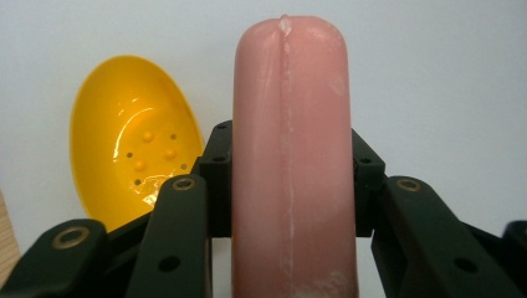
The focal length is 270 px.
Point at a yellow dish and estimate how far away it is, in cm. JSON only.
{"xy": [136, 140], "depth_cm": 18.7}
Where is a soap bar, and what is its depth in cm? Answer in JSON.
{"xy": [293, 212], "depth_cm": 6.8}
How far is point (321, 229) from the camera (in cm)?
6.8
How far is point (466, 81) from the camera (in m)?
0.251
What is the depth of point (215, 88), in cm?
23.1
